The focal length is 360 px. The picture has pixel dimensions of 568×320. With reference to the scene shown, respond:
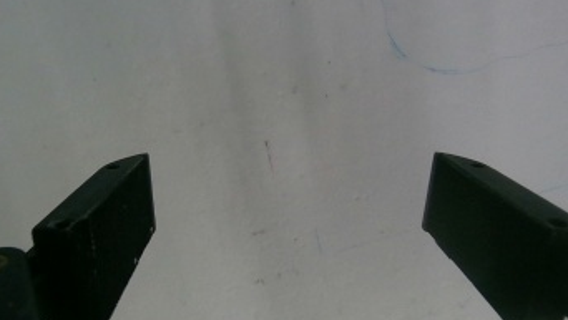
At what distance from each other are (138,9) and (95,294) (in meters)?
0.120

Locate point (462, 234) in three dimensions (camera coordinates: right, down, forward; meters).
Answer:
(0.042, 0.018, 0.089)

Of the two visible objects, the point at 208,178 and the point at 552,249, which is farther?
the point at 208,178

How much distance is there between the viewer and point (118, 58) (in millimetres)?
148

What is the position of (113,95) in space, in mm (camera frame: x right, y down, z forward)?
(-74, -28, 152)

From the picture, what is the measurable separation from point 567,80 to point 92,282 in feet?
0.706

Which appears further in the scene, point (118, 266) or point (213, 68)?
point (213, 68)

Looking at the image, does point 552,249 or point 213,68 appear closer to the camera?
point 552,249

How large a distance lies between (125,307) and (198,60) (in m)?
0.130

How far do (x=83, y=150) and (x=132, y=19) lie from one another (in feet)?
0.203

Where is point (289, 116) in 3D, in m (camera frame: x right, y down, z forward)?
(0.002, -0.020, 0.166)

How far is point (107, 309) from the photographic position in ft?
0.232

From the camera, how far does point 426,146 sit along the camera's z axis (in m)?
0.180

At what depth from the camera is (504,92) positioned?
0.178m

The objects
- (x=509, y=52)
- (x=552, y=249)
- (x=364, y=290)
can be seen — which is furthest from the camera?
(x=364, y=290)

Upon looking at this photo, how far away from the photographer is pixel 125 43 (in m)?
0.147

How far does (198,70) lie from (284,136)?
49mm

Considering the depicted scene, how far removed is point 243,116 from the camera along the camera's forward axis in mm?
163

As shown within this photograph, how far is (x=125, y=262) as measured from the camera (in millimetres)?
80

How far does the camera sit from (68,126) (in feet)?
0.499

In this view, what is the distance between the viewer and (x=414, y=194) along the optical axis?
0.186m

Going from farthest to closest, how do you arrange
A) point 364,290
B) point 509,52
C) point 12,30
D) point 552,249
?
point 364,290 → point 509,52 → point 12,30 → point 552,249

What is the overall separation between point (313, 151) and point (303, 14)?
0.062m
